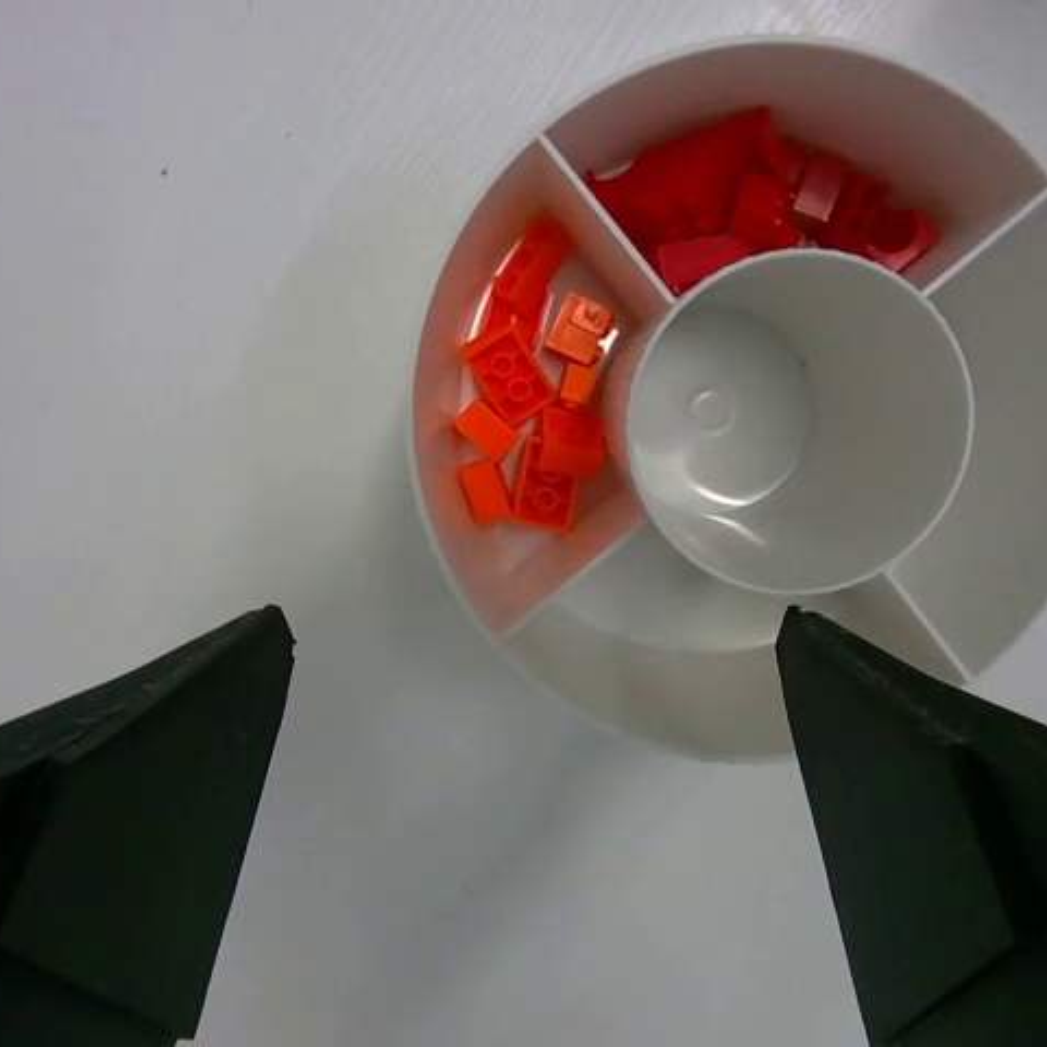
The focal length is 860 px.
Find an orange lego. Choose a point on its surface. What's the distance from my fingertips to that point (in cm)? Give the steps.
Where the fingertips would meet: pixel (530, 631), depth ≈ 14.9 cm
Orange lego: pixel (480, 426), depth ≈ 21.4 cm
Forward = object depth − fingertip depth = 21.4 − 14.9 = 6.5 cm
Right of the fingertips ≈ -1.5 cm
Down from the fingertips ≈ -4.3 cm
Total distance = √(forward² + right² + down²) = √(6.5² + (-1.5)² + (-4.3)²) = 7.9 cm
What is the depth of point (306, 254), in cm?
25.6
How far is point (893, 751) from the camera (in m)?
0.099
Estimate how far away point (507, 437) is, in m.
0.219
